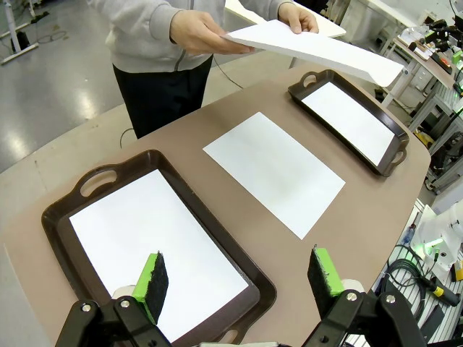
**What's the length of the vector from the sheet located at (269, 163) to the tray located at (236, 316)? Measure in inches. Leave out the unit.**
13.6

**How much does the sheet located at (269, 163) measure along its longest side? Measure in inches. Leave out the unit.**
11.6

